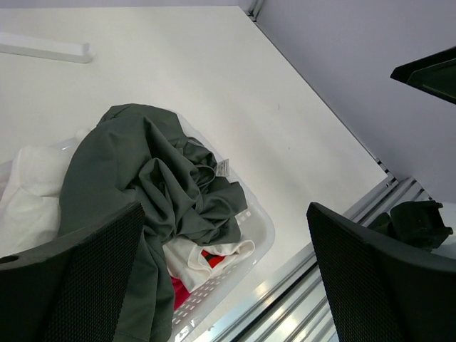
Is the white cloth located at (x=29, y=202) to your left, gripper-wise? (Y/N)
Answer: Y
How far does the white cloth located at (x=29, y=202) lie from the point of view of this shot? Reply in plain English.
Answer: The z-distance from the camera to the white cloth located at (x=29, y=202) is 23.5 cm.
